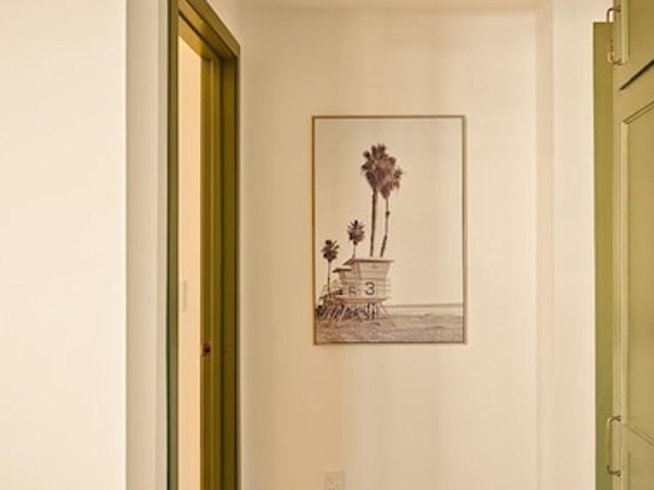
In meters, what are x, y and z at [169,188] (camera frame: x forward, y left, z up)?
(2.62, 0.43, 0.15)

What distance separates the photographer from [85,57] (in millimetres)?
1549

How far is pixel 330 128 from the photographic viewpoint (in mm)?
3860

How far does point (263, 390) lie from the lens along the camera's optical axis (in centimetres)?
384

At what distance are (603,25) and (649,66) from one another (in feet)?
5.22

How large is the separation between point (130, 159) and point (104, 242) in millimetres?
148

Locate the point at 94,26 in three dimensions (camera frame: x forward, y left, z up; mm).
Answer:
(1551, 376, 352)

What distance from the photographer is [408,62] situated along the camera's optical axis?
3868mm

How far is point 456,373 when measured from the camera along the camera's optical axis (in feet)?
12.5

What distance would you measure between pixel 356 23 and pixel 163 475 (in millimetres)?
2193

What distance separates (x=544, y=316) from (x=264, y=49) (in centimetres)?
158

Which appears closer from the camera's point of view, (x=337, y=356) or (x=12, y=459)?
(x=12, y=459)

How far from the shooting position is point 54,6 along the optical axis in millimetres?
1556

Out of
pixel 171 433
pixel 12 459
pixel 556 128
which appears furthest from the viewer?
pixel 556 128

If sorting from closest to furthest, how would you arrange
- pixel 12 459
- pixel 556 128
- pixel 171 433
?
pixel 12 459
pixel 171 433
pixel 556 128

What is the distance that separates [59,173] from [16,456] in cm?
46

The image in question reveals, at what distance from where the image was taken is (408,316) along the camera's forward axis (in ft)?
12.5

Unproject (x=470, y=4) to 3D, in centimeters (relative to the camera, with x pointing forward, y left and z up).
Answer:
(374, -57, 96)

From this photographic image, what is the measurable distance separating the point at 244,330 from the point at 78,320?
7.67 ft

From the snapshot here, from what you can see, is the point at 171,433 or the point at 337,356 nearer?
the point at 171,433

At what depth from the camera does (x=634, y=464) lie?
6.67 ft

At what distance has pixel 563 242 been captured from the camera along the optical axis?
3.39m
